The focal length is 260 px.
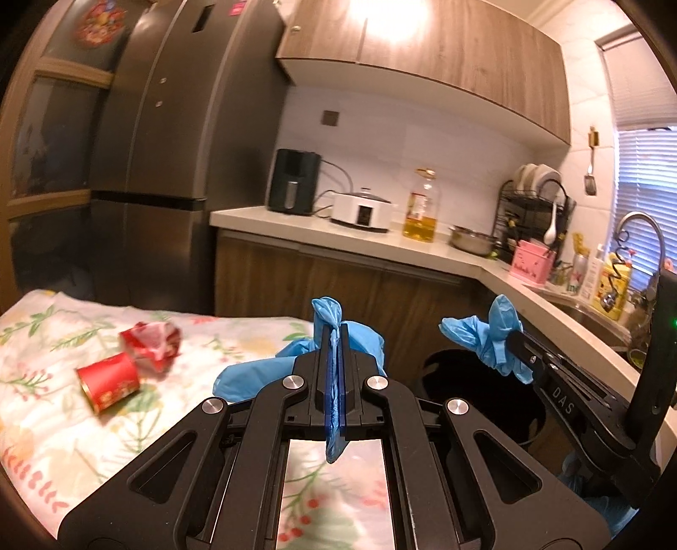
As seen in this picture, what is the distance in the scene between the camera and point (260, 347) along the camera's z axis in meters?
0.441

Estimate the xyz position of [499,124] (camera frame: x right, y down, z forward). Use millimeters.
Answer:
(880, -782, 1019)

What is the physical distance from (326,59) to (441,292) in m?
1.070

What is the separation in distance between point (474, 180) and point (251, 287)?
127.9 cm

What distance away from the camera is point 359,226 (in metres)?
1.042

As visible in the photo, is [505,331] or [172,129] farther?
[172,129]

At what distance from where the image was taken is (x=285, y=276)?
889 millimetres

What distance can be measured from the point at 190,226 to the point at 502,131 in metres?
1.618

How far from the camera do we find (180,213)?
2.375 feet

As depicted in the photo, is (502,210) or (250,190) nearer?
(250,190)

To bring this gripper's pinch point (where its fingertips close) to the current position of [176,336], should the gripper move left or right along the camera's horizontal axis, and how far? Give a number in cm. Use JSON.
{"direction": "left", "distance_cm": 23.8}

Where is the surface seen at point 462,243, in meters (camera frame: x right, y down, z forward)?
(0.611, -0.126, 1.133)

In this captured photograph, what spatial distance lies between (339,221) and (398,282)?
1.406ft

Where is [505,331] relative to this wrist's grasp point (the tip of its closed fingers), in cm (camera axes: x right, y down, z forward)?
(13.9, 1.5, 4.2)

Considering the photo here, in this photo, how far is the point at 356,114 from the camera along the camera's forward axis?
121.1 centimetres

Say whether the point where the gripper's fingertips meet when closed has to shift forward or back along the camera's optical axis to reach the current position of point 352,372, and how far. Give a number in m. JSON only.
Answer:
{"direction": "back", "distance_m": 0.040}

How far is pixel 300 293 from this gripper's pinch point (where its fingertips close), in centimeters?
78.2

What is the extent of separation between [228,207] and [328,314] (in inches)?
38.40

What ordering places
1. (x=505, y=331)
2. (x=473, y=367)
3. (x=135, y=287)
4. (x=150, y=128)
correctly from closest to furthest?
1. (x=505, y=331)
2. (x=473, y=367)
3. (x=150, y=128)
4. (x=135, y=287)

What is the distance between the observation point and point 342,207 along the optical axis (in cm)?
106.1

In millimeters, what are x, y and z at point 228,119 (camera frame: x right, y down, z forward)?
(-381, -535, 746)

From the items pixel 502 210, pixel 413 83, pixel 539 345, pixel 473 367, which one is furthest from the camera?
pixel 502 210

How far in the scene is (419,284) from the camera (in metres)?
0.857

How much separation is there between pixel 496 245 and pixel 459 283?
1.636 feet

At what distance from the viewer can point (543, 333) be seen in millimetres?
411

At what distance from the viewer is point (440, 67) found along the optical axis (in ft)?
2.602
